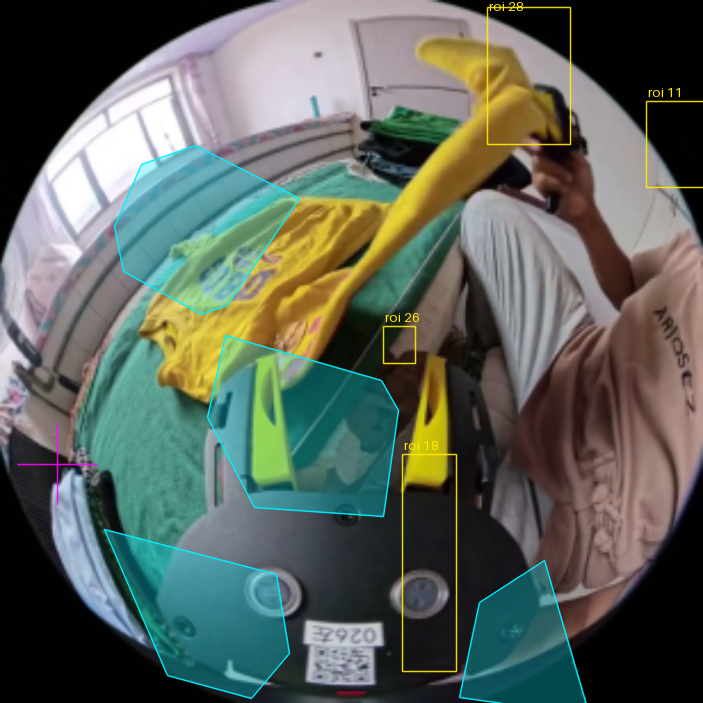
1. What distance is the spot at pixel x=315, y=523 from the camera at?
0.044 m
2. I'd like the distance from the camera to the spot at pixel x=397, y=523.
0.044 m
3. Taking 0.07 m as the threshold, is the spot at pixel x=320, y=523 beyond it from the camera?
No
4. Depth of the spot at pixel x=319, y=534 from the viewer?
0.041 m
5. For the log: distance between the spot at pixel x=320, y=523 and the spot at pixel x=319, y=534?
0.003 m
